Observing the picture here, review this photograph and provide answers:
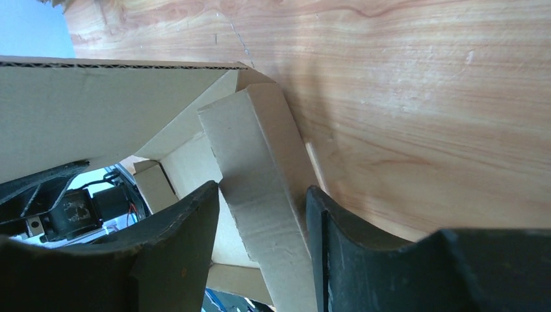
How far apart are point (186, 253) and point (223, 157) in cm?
6.0

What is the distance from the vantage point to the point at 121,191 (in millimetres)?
565

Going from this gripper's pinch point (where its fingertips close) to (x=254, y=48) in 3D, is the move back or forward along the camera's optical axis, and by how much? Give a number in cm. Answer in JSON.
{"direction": "forward", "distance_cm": 3.3}

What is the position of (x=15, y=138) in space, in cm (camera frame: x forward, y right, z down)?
(13.8, -12.8, -0.8)

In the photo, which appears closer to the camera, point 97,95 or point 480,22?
point 480,22

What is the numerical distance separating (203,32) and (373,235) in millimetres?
205

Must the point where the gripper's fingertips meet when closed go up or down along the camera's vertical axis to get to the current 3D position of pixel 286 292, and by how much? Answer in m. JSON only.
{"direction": "down", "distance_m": 0.054}

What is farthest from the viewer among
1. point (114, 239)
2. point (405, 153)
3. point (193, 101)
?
point (193, 101)

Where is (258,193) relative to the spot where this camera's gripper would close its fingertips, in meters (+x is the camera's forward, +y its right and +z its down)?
(-0.008, -0.001, 0.002)

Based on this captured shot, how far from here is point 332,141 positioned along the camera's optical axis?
0.512ft

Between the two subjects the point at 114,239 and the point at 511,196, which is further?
the point at 511,196

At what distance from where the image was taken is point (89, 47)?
0.517m

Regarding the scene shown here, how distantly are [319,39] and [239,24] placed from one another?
69 mm

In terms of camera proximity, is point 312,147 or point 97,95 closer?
point 97,95

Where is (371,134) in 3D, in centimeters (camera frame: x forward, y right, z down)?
(13.6, 4.9, -1.0)

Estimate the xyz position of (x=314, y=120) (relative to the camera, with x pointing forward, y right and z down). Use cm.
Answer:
(16.2, 2.4, -2.0)

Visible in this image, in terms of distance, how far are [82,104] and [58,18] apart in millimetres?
733

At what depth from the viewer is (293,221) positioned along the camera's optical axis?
140 mm

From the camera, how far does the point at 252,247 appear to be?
14.7cm

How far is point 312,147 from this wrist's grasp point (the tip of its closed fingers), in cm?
4.2

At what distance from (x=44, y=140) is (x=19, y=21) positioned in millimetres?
694

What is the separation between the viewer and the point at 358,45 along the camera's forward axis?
0.424 feet

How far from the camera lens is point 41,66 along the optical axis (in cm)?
9.4

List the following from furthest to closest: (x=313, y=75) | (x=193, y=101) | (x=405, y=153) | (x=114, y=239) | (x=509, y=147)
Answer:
(x=193, y=101), (x=313, y=75), (x=405, y=153), (x=509, y=147), (x=114, y=239)

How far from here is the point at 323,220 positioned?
3.72 inches

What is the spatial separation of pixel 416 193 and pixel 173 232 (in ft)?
0.349

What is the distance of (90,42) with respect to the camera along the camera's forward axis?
19.82 inches
